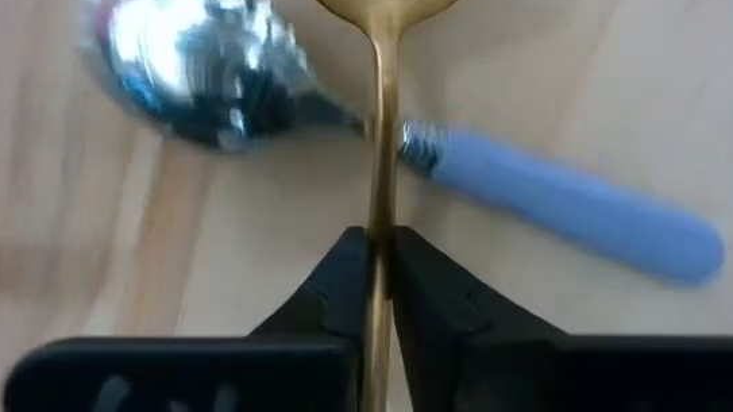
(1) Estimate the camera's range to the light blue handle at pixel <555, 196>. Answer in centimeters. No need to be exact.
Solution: 11
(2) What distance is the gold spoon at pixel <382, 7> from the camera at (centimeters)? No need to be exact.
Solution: 9
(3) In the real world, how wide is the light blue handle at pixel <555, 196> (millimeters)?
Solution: 16
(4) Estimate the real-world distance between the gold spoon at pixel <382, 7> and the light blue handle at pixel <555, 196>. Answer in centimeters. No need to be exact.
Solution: 6
